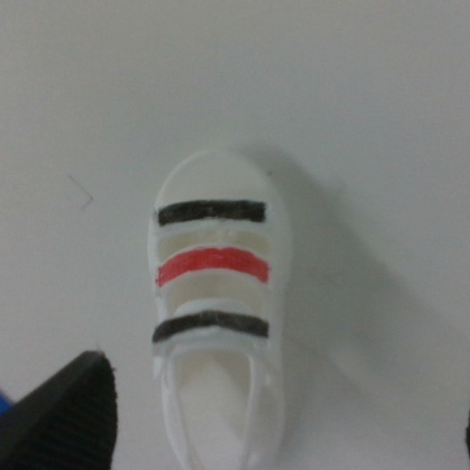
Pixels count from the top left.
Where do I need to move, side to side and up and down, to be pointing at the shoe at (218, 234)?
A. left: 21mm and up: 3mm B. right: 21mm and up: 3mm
A.
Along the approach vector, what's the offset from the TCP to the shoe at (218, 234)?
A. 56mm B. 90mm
B.
